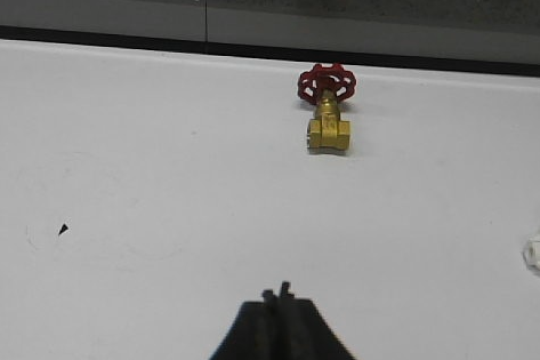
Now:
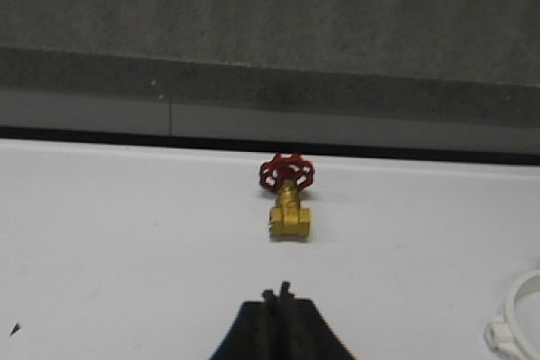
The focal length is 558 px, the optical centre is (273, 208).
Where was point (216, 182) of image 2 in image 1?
[253, 92]
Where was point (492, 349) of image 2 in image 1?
[530, 266]
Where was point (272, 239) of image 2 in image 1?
[310, 151]
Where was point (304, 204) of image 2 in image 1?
[344, 116]
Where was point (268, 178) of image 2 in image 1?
[307, 89]
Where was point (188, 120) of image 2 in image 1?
[225, 26]
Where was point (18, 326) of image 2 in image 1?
[66, 226]
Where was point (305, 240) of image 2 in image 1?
[344, 153]
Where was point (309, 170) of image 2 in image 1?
[350, 81]
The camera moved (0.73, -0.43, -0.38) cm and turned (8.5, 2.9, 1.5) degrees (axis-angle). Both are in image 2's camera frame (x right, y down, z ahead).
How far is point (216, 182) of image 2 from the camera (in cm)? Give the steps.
Match in image 1: (253, 92)
Lens distortion: small
Without the rotation = (253, 92) rotated by (-8.5, -2.9, -1.5) degrees = (223, 177)
Disparity in x = 223 − 216 = 7 px, too small to triangulate
Depth ≈ 53.7 cm
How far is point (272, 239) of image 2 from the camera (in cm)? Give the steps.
Match in image 1: (310, 151)
Lens distortion: small
Without the rotation = (310, 151) rotated by (-8.5, -2.9, -1.5) degrees = (281, 233)
Disparity in x = 281 − 272 = 9 px, too small to triangulate
Depth ≈ 48.3 cm
